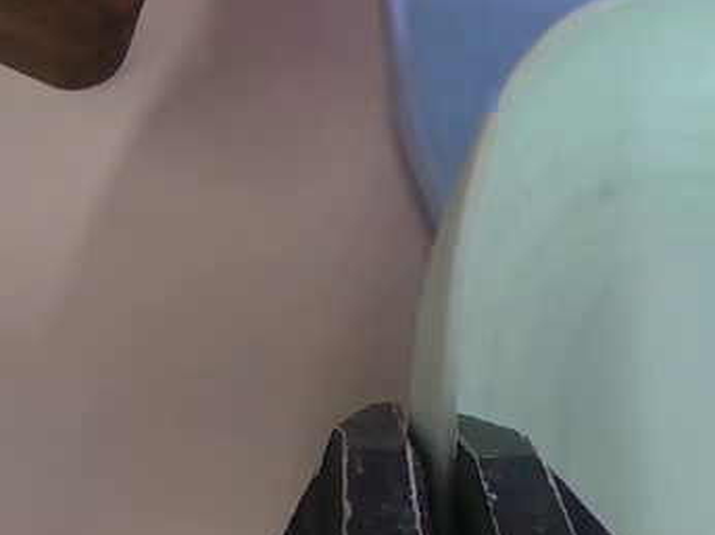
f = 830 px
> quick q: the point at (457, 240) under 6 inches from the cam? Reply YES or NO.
YES
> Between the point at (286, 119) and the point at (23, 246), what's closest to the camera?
the point at (23, 246)
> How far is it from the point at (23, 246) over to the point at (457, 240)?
3.1 inches
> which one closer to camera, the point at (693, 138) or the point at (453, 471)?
the point at (453, 471)
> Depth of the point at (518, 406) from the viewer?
4.7 inches
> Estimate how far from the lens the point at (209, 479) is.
5.4 inches
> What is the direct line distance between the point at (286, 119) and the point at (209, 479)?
2.9 inches
